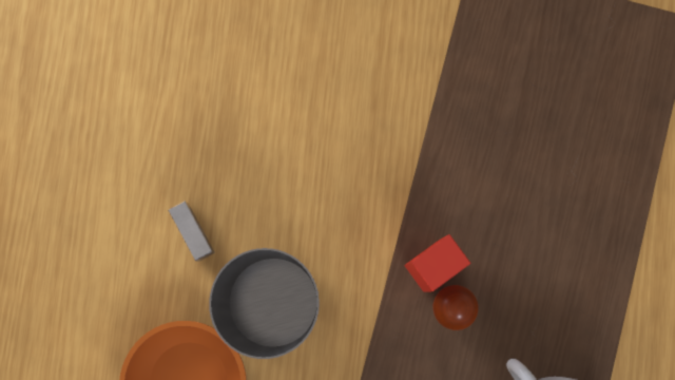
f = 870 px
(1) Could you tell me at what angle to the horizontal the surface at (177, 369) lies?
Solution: 0 deg
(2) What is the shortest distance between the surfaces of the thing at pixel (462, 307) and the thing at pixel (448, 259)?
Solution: 0.3 inches
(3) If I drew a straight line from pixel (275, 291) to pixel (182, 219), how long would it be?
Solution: 4.2 inches
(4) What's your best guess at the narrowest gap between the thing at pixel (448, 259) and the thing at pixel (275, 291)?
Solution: 3.2 inches
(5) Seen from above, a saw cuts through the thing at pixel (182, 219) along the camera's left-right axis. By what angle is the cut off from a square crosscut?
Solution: 29 deg
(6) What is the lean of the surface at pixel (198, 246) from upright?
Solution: 90 deg
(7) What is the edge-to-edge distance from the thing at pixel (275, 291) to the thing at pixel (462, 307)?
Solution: 4.0 inches
